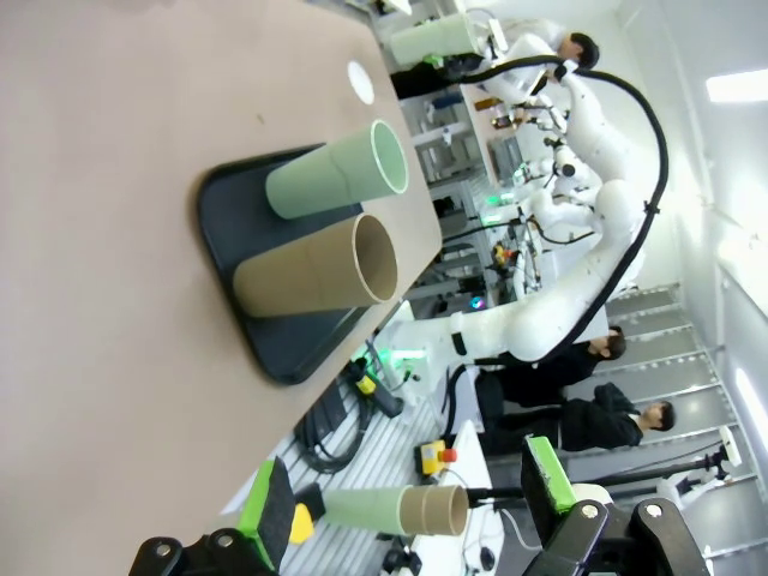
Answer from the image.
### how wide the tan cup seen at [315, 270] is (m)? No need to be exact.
about 0.07 meters

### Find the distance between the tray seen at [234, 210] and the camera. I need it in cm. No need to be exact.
about 43 centimeters

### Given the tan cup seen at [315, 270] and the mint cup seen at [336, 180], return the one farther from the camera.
the mint cup

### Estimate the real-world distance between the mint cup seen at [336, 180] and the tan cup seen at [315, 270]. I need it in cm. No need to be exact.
about 13 centimeters

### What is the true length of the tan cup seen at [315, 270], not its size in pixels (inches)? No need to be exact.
about 7 inches

